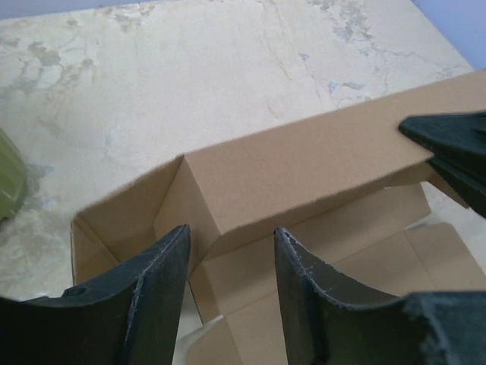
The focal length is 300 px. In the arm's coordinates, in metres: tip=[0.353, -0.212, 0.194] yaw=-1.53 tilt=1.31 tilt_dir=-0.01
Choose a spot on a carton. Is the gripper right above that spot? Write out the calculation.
Carton: pixel (335, 176)
Where the gripper would land: (231, 233)
Error right in the image ≈ 0.058 m
Error up in the image ≈ 0.035 m
Image right, in the arm's axes = (cos(yaw), sin(yaw)) = (cos(-1.53), sin(-1.53)) = (0.041, -0.999)
Image up, in the arm's axes = (-sin(yaw), cos(yaw)) = (0.999, 0.041)
Move = error right × image right + error up × image up = 0.058 × (0.041, -0.999) + 0.035 × (0.999, 0.041) = (0.037, -0.057) m
New position = tip + move = (0.353, -0.212) + (0.037, -0.057) = (0.390, -0.269) m
Distance to move = √(0.037² + (-0.057)²) = 0.068 m
Lined up (within 0.02 m)? 0.068 ≥ 0.02, so no
